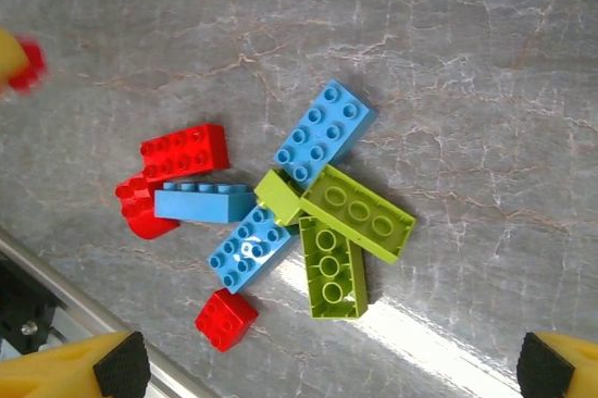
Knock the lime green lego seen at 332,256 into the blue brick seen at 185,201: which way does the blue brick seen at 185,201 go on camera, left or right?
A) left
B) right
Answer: A)
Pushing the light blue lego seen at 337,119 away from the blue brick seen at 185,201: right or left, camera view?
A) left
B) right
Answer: B)
